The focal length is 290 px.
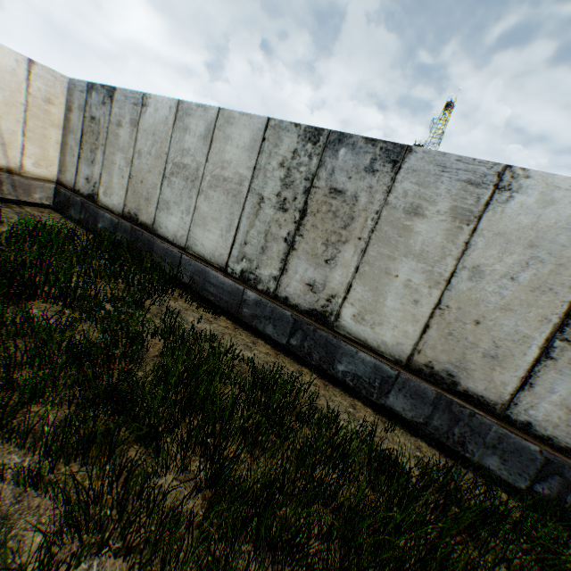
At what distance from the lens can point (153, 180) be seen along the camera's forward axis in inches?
261

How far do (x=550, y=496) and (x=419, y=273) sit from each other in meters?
3.08

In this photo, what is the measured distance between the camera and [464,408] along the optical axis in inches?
151

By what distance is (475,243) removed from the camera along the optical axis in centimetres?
368

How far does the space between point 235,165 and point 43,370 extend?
4.32 meters

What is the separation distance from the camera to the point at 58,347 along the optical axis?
3.50 metres

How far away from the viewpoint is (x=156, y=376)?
3.18 meters

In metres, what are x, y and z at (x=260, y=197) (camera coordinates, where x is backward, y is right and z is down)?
(-5.23, -0.47, -1.61)

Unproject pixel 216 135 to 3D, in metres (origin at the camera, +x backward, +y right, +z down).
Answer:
(-5.62, -1.36, -2.96)

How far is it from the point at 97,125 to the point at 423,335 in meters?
9.19

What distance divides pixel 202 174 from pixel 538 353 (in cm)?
617

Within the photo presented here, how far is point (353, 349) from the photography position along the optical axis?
178 inches

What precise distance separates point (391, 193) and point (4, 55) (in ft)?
32.0

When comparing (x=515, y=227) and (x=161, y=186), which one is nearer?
(x=515, y=227)

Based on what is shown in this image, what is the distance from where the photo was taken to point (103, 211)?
7.61 m

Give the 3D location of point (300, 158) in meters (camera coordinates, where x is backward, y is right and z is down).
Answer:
(-4.79, 0.25, -2.13)

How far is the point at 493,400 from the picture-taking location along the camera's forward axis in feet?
12.1

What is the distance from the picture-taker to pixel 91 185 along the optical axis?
25.9 feet

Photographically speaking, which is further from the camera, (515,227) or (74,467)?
(515,227)

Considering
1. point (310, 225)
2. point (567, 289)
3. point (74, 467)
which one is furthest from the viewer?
point (310, 225)

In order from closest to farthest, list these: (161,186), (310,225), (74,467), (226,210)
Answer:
(74,467), (310,225), (226,210), (161,186)

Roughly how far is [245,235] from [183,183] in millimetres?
2047

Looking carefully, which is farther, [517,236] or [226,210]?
[226,210]
